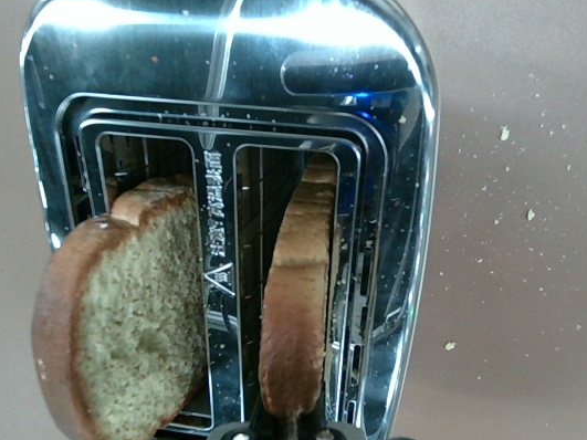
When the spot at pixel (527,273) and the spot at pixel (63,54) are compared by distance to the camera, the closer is the spot at pixel (63,54).
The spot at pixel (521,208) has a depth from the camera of 0.310m.
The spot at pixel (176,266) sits 0.180m from the camera.
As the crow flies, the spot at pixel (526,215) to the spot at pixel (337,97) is 0.241m.
